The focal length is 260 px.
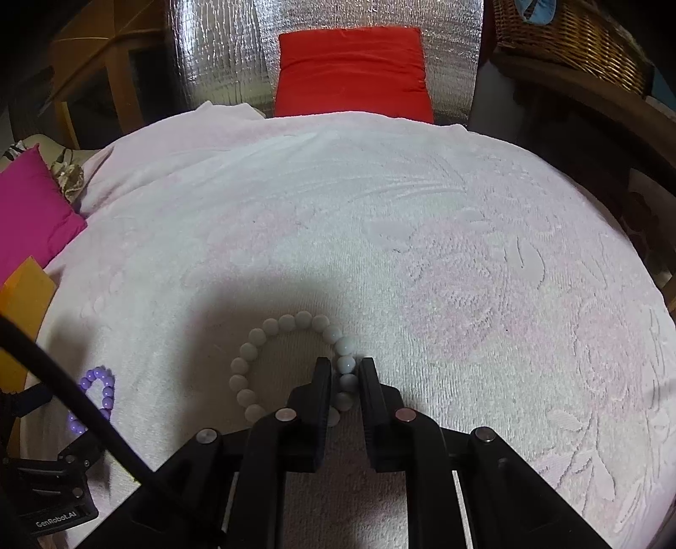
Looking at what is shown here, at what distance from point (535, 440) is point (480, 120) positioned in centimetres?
94.5

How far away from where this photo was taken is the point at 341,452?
0.103 m

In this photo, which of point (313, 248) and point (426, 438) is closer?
point (426, 438)

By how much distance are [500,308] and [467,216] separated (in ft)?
0.327

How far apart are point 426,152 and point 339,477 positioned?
364 mm

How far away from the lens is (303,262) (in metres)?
0.173

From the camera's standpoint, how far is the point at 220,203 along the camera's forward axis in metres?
0.230

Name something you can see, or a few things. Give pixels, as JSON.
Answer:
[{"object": "white bracelet", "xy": [292, 363]}]

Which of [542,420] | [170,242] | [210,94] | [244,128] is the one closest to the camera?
[542,420]

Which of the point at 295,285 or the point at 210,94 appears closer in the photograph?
the point at 295,285

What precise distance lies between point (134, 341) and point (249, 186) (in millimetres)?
192

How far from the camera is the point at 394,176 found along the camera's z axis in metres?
0.246

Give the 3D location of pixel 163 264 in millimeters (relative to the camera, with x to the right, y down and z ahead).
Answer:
(-153, -30, 184)

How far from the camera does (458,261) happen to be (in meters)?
0.170

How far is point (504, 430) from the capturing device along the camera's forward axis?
0.334ft

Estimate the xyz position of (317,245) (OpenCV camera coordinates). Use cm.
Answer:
(-1.8, -3.8, 18.2)

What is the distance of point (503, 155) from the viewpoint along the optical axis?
0.331 metres

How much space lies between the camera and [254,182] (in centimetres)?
25.2
